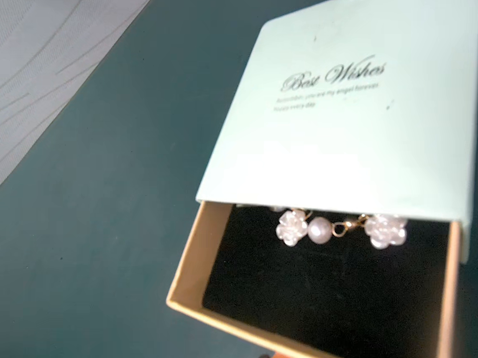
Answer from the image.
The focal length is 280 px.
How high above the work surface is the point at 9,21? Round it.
8 cm
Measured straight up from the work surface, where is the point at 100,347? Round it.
0 cm
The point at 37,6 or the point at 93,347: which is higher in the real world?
the point at 37,6
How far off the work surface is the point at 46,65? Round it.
4 cm
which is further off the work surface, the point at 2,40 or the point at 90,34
the point at 2,40
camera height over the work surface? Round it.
11 cm
